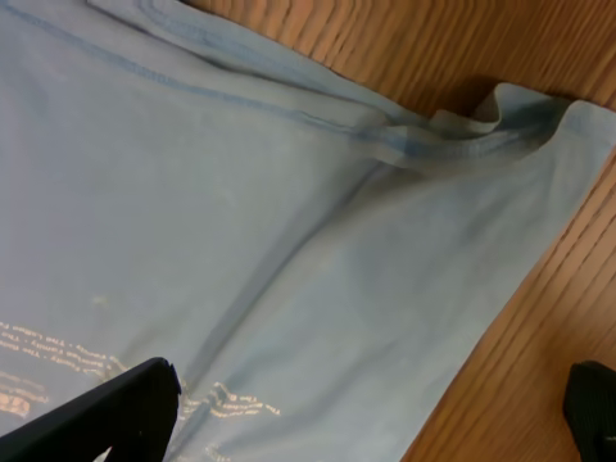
How far do I need to slide sideways to line up with the cloth at (234, 222)? Answer in millimeters. Answer: Left by 81 mm.
Would the cloth at (234, 222) remain out ahead of the end effector after it moves 200 mm forward? Answer: No.
